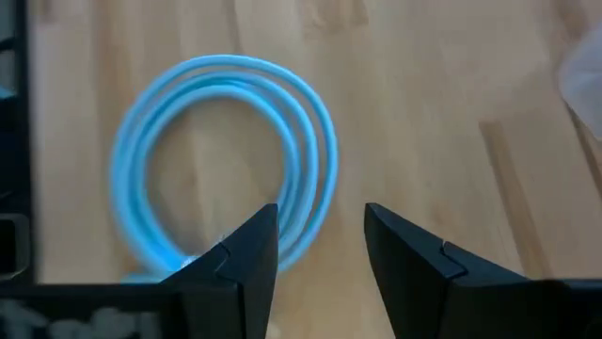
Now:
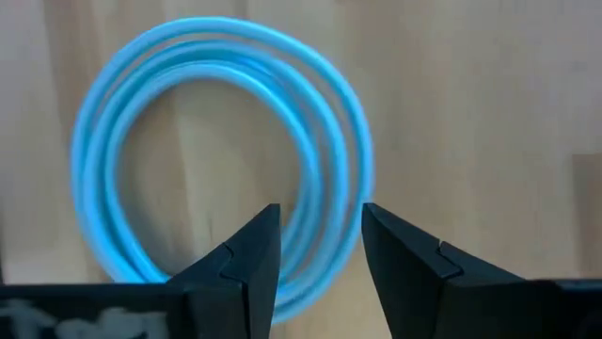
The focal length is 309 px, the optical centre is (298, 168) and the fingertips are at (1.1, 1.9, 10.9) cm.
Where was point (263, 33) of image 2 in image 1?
[258, 63]
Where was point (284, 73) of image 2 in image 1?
[274, 90]
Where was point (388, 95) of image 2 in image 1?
[345, 102]
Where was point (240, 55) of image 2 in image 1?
[239, 77]
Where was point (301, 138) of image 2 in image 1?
[284, 135]
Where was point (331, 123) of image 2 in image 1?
[307, 124]
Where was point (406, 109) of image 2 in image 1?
[359, 111]
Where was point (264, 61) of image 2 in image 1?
[259, 83]
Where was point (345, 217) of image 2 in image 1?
[317, 192]
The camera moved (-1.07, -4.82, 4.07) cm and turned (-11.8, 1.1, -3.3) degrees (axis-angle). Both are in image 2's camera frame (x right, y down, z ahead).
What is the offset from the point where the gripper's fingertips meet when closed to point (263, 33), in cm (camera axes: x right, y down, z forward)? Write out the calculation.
Match in image 1: (258, 63)
Lens distortion: small
With the camera's turn undone = (258, 63) rotated by (11.8, -1.1, 3.3) degrees = (256, -18)
Disparity in y = -18 - 33 = -51 px
Pixels from centre = -18 - 168 = -186 px
Depth = (focal length * move down - pixels from centre * move ahead) / disparity = (309 * (-4.82) - (-186) * 4.07) / (-51) = (-1489.38 - (-757.02)) / (-51) = -732.36 / (-51) = 14.4 cm
Right of the camera = (x - centre x) * depth / focal length = (263 - 298) * 14.4 / 309 = -1.6 cm
Down from the camera = (y - centre y) * depth / focal length = (33 - 168) * 14.4 / 309 = -6.3 cm
Offset = (right, down, depth) - fingertips = (-1.6, -6.3, 14.4) - (1.1, 1.9, 10.9) = (-2.7, -8.2, 3.5) cm
If I closed now, would that point be between the fingertips? no
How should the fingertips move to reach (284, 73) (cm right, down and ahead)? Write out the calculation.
Match in image 1: (274, 90)
Lens distortion: small
With the camera's turn undone = (274, 90) rotated by (11.8, -1.1, 3.3) degrees = (273, 16)
Disparity in y = 16 - 73 = -57 px
Pixels from centre = 16 - 168 = -152 px
Depth = (focal length * move down - pixels from centre * move ahead) / disparity = (309 * (-4.82) - (-152) * 4.07) / (-57) = (-1489.38 - (-618.64)) / (-57) = -870.74 / (-57) = 15.3 cm
Right of the camera = (x - centre x) * depth / focal length = (284 - 298) * 15.3 / 309 = -0.7 cm
Down from the camera = (y - centre y) * depth / focal length = (73 - 168) * 15.3 / 309 = -4.7 cm
Offset = (right, down, depth) - fingertips = (-0.7, -4.7, 15.3) - (1.1, 1.9, 10.9) = (-1.8, -6.6, 4.4) cm
If I closed now, would that point be between the fingertips? no
